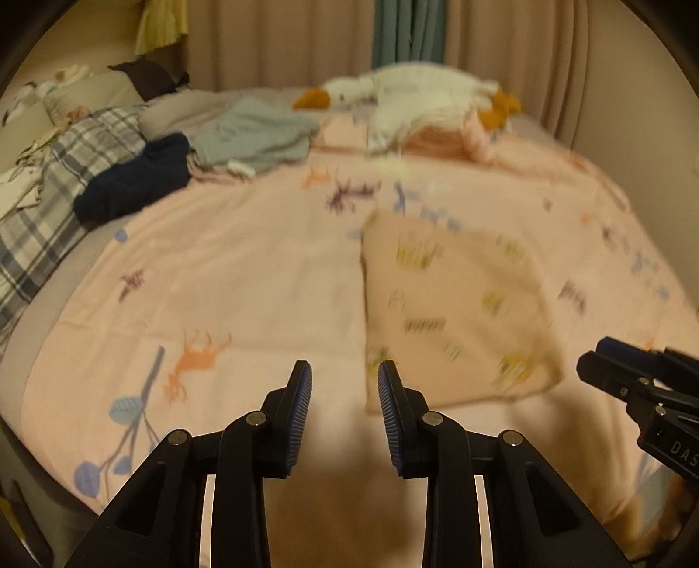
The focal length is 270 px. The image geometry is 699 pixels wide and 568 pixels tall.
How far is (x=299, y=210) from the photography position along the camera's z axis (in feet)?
1.169

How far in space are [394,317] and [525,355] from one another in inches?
4.89

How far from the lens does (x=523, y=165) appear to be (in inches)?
20.52

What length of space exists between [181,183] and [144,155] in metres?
0.134

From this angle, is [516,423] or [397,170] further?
[397,170]

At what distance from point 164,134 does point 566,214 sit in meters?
1.024

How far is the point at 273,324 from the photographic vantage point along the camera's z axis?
223mm

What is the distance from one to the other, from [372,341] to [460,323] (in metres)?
0.080

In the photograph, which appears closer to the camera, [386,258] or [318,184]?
[386,258]

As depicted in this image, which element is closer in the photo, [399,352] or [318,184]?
[399,352]

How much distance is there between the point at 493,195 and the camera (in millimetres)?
420

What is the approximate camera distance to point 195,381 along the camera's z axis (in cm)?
18.0

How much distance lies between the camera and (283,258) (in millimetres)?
285

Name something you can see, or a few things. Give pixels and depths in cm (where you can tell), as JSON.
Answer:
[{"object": "pink bedspread", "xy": [245, 271], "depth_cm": 26.9}, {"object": "grey-blue garment", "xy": [258, 136], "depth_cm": 48.1}, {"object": "navy garment", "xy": [136, 184], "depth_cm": 36.7}, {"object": "small peach garment", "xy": [459, 306], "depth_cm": 23.3}, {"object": "plush goose", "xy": [420, 96], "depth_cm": 49.1}, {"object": "plaid cloth", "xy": [57, 184]}]

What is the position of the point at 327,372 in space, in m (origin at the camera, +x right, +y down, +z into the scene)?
(-0.015, 0.054, 0.192)

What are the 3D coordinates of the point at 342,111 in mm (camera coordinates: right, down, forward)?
(-19, -602, 715)

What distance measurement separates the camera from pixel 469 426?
157 mm

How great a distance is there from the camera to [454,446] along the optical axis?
62 mm
